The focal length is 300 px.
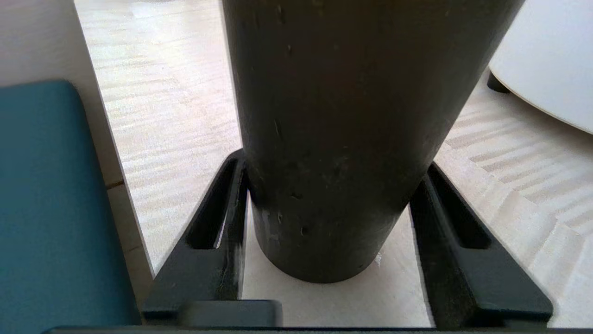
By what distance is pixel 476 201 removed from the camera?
0.177m

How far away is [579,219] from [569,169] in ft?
0.159

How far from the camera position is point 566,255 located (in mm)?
153

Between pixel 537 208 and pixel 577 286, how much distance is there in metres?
0.047

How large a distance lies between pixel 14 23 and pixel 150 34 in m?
0.698

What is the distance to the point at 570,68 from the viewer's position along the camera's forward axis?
20.4cm

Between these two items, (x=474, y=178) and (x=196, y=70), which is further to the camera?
(x=196, y=70)

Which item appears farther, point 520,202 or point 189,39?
point 189,39

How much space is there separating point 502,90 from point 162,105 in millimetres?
296

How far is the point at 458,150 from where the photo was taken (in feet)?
0.692

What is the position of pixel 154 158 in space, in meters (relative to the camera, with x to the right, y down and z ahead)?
(-0.093, -0.008, 0.196)

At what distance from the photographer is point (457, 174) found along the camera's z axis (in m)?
0.192

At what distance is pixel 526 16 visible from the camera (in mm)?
223

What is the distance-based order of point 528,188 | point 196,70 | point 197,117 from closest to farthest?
point 528,188 < point 197,117 < point 196,70

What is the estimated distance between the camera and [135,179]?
0.596 ft

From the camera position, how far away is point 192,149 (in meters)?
0.202

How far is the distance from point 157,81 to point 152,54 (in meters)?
0.062

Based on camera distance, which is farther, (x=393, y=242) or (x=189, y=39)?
(x=189, y=39)

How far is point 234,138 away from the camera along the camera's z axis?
0.696ft

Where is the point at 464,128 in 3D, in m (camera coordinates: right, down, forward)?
(0.129, -0.033, 0.232)

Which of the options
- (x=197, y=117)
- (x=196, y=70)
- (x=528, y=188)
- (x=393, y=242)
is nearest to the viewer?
(x=393, y=242)

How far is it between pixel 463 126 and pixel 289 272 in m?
0.184

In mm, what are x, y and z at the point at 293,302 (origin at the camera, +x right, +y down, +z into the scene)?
(-2, 57, 131)
